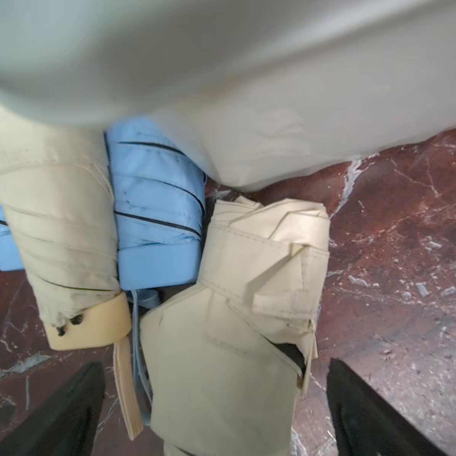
Prompt: To shift a digital zoom from framing the light blue umbrella seen at x=156, y=213 to framing the cream umbrella seen at x=227, y=336, which horizontal direction must the view pan in the image, left or right?
a) left
b) right
Response: b

Prompt: In standard image pixel coordinates, would the check x(the light blue umbrella seen at x=156, y=213) > x(the cream umbrella seen at x=227, y=336) pass?
a) yes
b) no
Response: b

